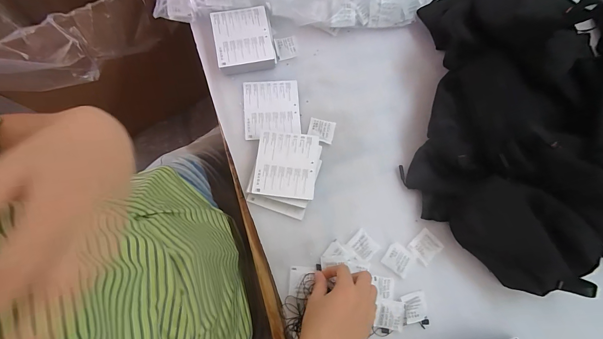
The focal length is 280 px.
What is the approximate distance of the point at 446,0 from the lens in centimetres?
49.8

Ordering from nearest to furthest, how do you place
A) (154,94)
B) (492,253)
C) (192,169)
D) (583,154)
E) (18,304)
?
(18,304), (583,154), (492,253), (192,169), (154,94)

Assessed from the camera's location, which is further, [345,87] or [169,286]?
[345,87]

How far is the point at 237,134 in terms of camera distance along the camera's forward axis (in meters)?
0.456

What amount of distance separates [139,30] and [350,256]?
809 millimetres

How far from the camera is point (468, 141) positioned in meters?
0.439

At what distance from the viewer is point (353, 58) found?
0.494m

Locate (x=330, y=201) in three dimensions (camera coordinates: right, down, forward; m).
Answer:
(0.044, 0.049, 0.436)

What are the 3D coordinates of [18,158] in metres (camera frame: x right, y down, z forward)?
(-0.167, -0.006, 0.166)

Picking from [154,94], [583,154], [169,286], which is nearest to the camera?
[169,286]

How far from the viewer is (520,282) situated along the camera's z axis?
410mm

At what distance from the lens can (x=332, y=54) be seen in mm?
496

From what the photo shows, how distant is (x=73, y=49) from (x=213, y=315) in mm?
705

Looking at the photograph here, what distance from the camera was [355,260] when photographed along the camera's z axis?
41.8cm

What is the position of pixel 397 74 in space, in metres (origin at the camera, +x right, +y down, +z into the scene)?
(0.169, -0.166, 0.495)

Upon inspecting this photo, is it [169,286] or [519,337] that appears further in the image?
[519,337]

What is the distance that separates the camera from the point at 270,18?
49.3 cm

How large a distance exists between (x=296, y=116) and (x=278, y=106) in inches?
1.33

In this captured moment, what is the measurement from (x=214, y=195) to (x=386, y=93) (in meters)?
0.348

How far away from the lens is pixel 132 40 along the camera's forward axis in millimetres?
780

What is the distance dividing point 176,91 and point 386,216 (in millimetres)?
1088

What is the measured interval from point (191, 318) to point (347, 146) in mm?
322

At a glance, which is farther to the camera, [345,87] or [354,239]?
[345,87]
